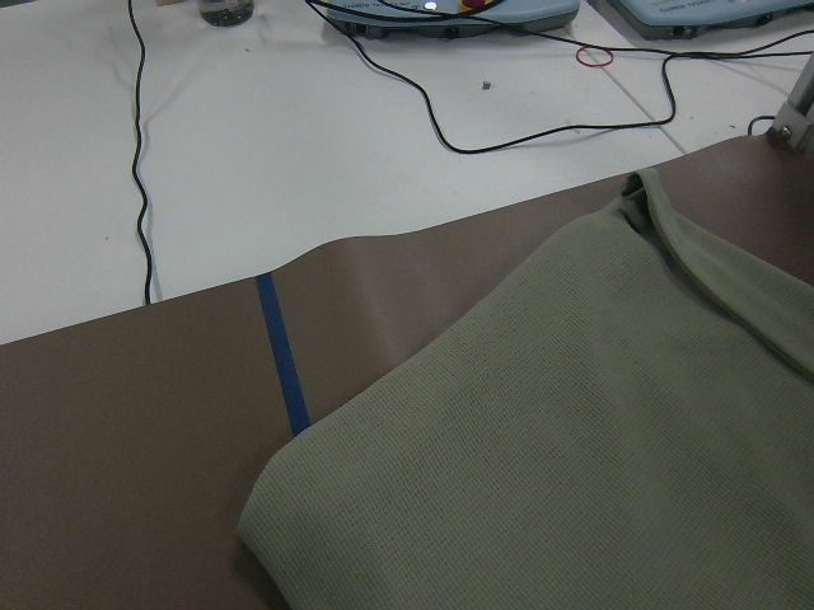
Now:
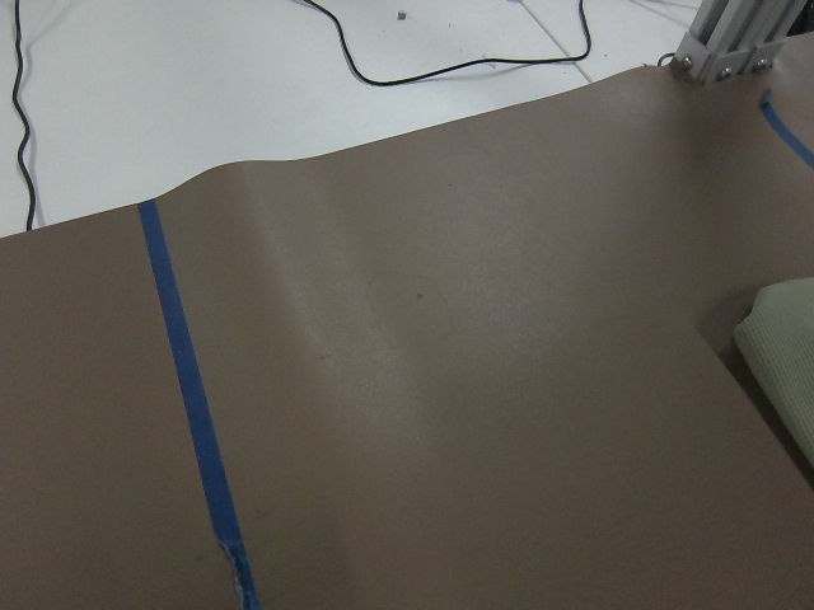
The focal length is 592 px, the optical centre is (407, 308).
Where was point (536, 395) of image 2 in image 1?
[647, 475]
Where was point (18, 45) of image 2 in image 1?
[137, 122]
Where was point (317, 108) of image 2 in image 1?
[408, 176]
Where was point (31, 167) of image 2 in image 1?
[148, 235]
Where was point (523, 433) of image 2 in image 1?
[636, 514]
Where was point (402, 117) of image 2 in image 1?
[489, 184]
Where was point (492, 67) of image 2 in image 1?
[577, 133]
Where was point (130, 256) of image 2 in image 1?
[249, 326]
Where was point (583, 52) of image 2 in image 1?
[668, 116]
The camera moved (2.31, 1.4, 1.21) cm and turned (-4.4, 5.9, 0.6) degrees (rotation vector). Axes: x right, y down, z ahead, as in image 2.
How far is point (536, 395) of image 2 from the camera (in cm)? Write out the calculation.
In image 1: (647, 475)
Lens distortion: small
With the camera's turn undone = (647, 475) rotated by (4.4, -5.9, -0.6) degrees = (576, 420)
Parallax in x = 576 - 536 = 40 px
Pixels from centre = 576 - 407 = 169 px
Depth = (focal length * move right - pixels from centre * move ahead) / parallax = (592 * 2.31 - 169 * 1.21) / 40 = (1367.52 - 204.49) / 40 = 1163.03 / 40 = 29.1 cm
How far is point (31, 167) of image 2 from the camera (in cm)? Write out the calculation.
In image 1: (148, 235)
Lens distortion: small
With the camera's turn undone = (148, 235) rotated by (4.4, -5.9, -0.6) degrees = (67, 186)
Parallax in x = 67 - 31 = 36 px
Pixels from centre = 67 - 407 = -340 px
Depth = (focal length * move right - pixels from centre * move ahead) / parallax = (592 * 2.31 - (-340) * 1.21) / 36 = (1367.52 - (-411.4)) / 36 = 1778.92 / 36 = 49.4 cm
